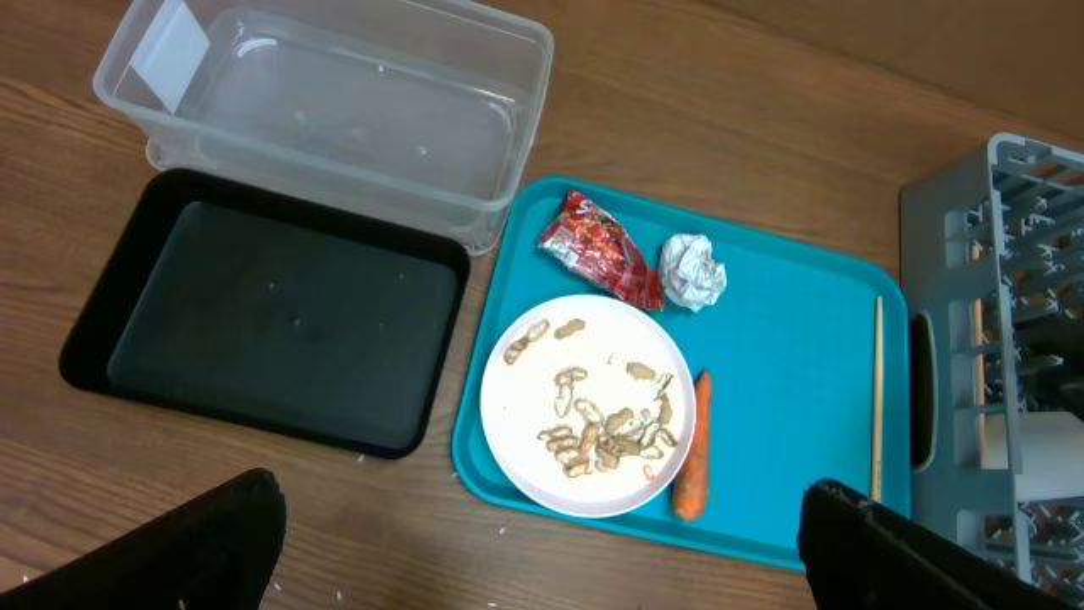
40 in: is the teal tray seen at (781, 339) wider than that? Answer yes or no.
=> No
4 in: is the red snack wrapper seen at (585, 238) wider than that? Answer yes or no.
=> No
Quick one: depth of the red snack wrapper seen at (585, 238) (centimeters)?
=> About 50.9 cm
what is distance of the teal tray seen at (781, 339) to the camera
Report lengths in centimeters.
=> About 53.4 cm
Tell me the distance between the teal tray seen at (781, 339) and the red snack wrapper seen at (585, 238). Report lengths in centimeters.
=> About 21.7 cm
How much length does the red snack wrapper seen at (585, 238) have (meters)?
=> About 0.118 m
